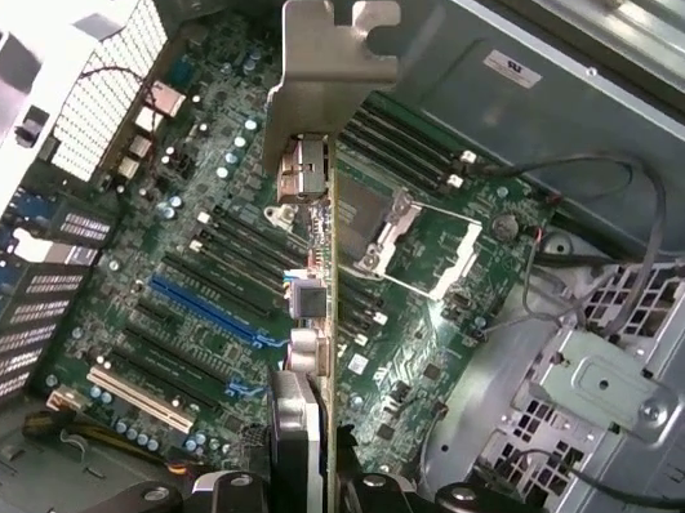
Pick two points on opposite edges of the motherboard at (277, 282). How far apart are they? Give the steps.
Actual span ≈ 30.5 cm
Edge pixels: (94, 183), (457, 380)
Span in the image = √((457 - 94)² + (380 - 183)²) = 413 px
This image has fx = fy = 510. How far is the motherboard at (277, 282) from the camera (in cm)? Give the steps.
Depth = focal length × actual span / span in the image = 510 × 30.5 / 413 = 37.7 cm
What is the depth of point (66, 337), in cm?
38.2
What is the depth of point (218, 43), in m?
0.377
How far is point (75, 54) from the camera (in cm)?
23.0
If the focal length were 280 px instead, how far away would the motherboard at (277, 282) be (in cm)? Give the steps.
Depth = focal length × actual span / span in the image = 280 × 30.5 / 413 = 20.7 cm
